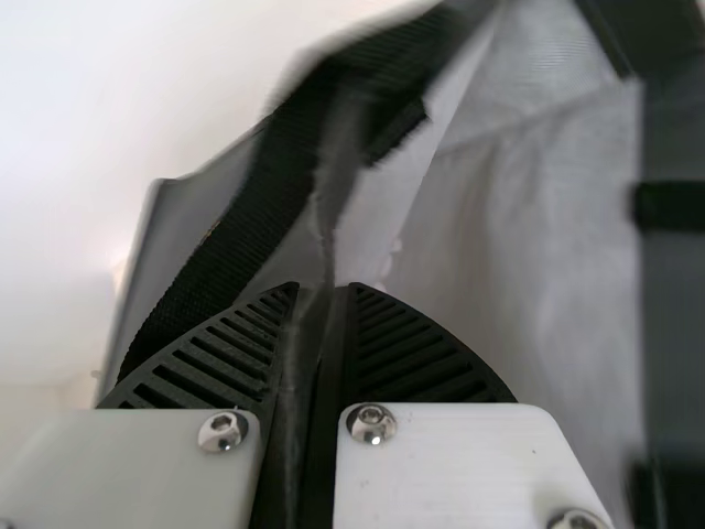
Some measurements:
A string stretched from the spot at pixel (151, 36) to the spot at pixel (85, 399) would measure 62.9 centimeters.
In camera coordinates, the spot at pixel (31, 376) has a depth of 68.3 centimeters.
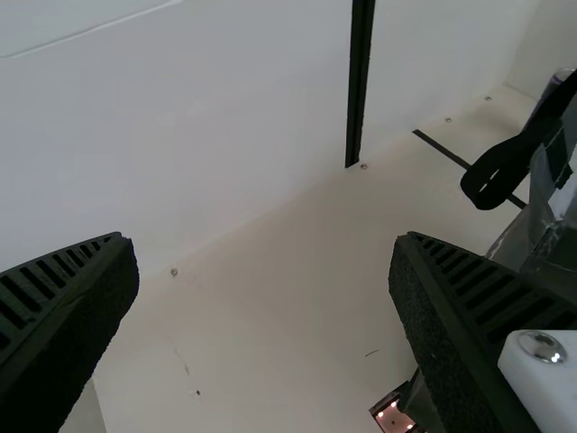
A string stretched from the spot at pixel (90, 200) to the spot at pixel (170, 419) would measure 32.2 centimeters.
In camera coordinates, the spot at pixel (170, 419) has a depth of 48.8 centimeters.
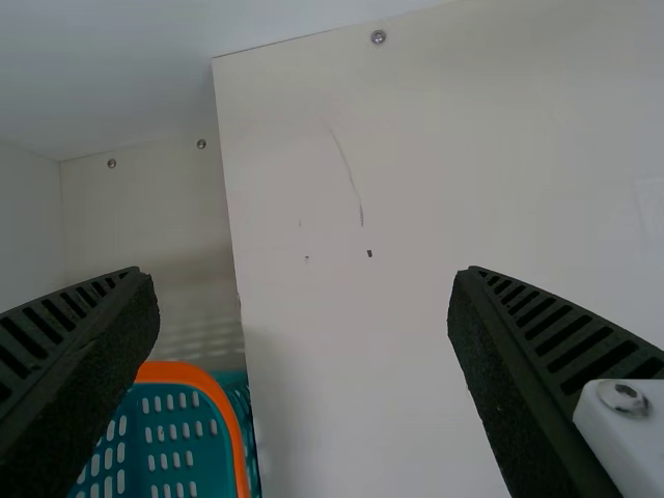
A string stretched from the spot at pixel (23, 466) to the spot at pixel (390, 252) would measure 31.8 centimeters.
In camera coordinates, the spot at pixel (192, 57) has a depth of 40.2 centimeters.
